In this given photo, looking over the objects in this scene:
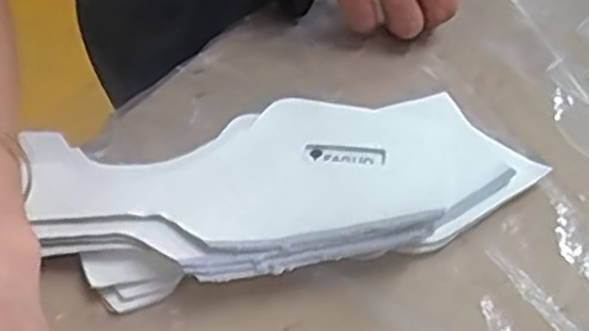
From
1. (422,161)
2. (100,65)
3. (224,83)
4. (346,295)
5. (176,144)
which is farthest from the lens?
(100,65)

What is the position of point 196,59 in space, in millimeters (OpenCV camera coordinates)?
(-57, -62, 454)

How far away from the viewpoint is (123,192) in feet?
1.163

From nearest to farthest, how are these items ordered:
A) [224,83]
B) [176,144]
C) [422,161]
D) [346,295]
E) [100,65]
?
[346,295], [422,161], [176,144], [224,83], [100,65]

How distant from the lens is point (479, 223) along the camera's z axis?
34.3cm

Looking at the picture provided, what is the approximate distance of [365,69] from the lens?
0.454m

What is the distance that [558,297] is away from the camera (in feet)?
1.007

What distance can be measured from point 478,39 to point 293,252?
240mm

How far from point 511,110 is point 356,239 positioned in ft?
0.510

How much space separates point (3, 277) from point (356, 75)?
26.8 centimetres

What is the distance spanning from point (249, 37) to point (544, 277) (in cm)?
24.5

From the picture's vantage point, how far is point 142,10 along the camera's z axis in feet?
1.626

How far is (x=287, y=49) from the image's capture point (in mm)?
472

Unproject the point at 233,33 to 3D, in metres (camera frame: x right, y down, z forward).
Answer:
(-0.038, -0.083, 0.486)

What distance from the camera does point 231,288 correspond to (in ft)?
0.980

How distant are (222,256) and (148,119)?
5.54 inches

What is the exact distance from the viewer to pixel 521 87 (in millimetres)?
419

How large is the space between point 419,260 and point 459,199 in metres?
0.035

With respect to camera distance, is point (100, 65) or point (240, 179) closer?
point (240, 179)

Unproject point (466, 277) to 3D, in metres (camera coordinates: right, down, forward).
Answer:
(0.069, 0.045, 0.315)

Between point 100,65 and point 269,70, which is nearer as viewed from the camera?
point 269,70

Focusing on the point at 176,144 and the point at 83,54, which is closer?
the point at 176,144

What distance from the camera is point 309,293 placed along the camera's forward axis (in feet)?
0.990
